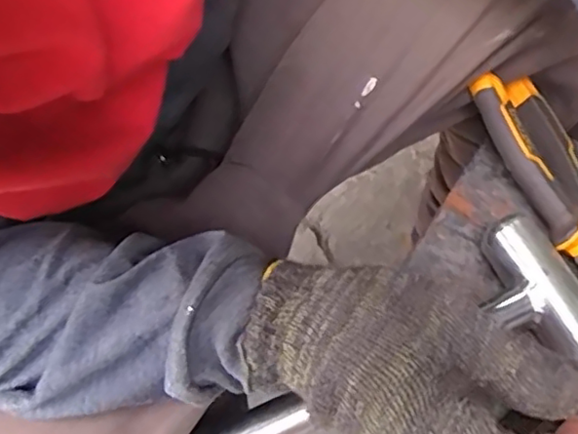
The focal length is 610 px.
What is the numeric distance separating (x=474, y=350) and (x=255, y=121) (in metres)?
0.21

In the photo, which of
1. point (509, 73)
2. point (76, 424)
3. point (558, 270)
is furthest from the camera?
point (509, 73)

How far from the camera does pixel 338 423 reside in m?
0.25

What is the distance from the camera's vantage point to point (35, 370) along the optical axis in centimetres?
30.2

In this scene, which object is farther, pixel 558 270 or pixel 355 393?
pixel 558 270

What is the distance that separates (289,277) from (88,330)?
96 mm

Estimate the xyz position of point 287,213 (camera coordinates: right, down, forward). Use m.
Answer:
(-0.001, -0.003, 0.385)

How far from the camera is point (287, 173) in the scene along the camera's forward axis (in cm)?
37.2

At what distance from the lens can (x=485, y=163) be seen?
429 millimetres

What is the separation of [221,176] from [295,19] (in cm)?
13.0

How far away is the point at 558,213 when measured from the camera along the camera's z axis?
0.37m

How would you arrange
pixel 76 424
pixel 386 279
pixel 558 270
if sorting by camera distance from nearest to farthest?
pixel 386 279 < pixel 76 424 < pixel 558 270

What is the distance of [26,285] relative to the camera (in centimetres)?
29.9

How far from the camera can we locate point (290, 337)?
0.26 m

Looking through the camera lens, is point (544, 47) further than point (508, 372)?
Yes

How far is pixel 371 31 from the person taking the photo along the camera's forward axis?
0.40m

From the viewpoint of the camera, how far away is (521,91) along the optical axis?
40.9 cm

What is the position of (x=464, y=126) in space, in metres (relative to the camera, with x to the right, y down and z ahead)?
(0.147, -0.076, 0.503)

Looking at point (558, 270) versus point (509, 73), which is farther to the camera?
point (509, 73)

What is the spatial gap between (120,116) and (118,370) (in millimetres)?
120

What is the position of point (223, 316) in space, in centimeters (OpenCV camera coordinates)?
(-2.9, 4.4, 27.0)

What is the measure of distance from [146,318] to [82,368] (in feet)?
0.12

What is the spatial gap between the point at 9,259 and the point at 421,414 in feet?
0.68
